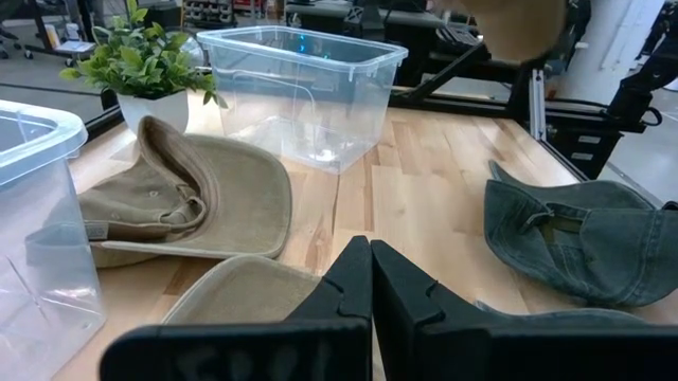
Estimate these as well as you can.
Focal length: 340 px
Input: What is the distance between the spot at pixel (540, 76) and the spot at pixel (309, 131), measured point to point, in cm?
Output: ~68.9 cm
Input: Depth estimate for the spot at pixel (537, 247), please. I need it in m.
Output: ~0.375 m
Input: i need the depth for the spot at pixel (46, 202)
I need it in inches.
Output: ~7.6 in
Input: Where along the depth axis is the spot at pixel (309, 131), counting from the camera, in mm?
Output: ~503 mm
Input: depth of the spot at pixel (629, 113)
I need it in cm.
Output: ~92.4 cm
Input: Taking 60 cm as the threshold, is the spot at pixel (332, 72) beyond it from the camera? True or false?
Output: False
